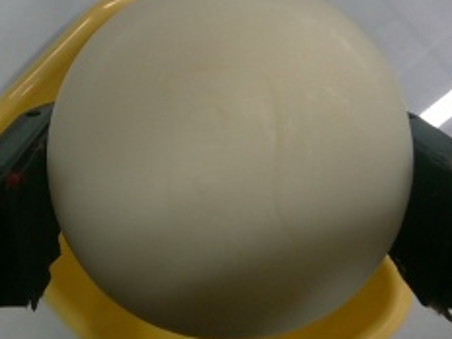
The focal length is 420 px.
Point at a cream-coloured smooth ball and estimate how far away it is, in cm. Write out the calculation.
Position in the image: (230, 150)
Opposite edges: (49, 157), (410, 157)
Apparent size = 410 - 49 = 361 px
True size: about 6.4 cm
Depth = focal length * true size / apparent size = 420 * 6.4 / 361 = 7.4 cm
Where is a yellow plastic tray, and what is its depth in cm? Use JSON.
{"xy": [359, 326], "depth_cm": 13.0}
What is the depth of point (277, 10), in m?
0.07
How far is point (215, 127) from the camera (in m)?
0.07
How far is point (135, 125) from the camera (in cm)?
7.0
